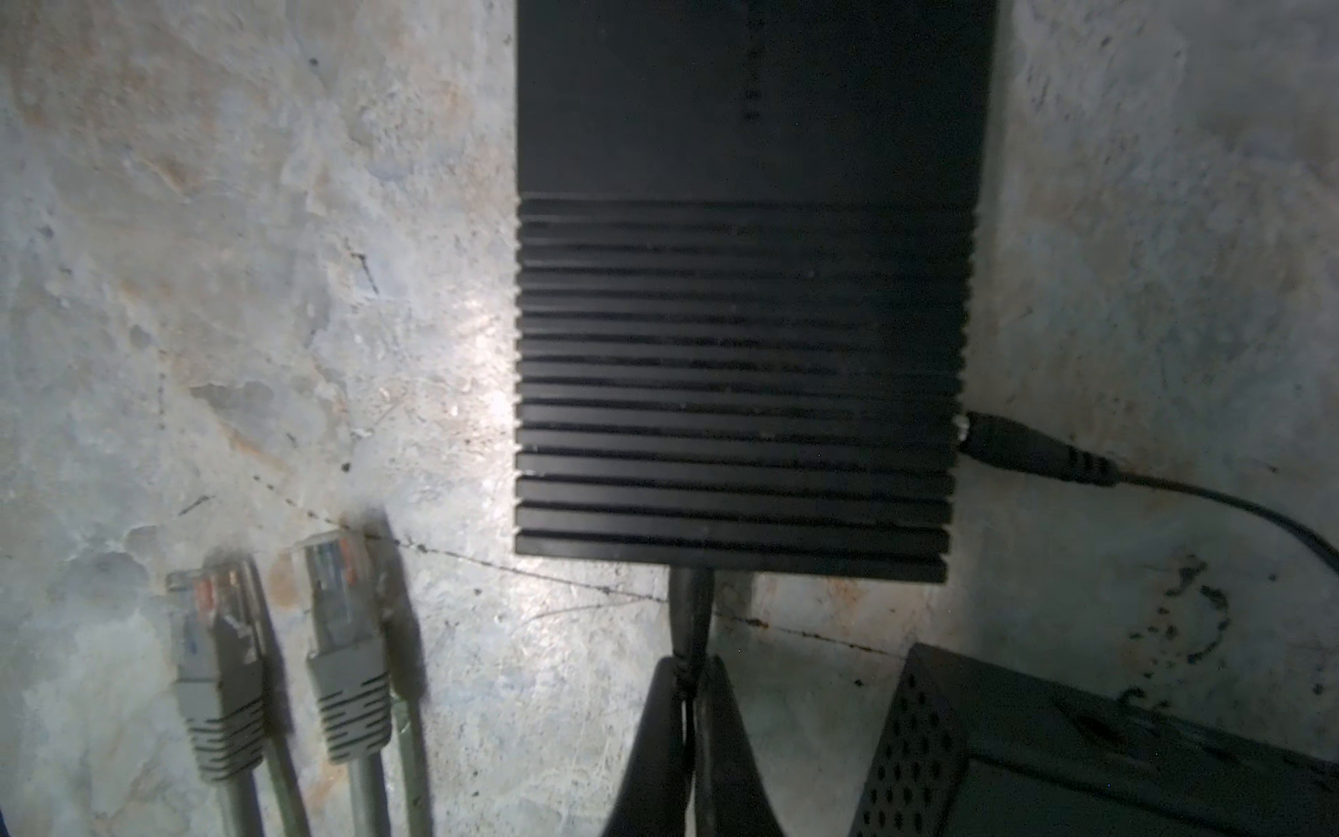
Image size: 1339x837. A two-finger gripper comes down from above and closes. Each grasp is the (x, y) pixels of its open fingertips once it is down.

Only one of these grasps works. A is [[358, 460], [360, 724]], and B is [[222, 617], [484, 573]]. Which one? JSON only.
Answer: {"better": "A", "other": "blocked"}

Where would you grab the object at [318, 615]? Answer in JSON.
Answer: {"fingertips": [[278, 617], [426, 572]]}

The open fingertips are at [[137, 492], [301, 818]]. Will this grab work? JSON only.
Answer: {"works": true}

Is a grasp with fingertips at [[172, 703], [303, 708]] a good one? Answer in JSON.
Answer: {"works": true}

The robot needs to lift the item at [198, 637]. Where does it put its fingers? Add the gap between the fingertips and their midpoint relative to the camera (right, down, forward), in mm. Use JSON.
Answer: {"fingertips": [[211, 483], [252, 821]], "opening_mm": 77, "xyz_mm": [-104, 53, 107]}

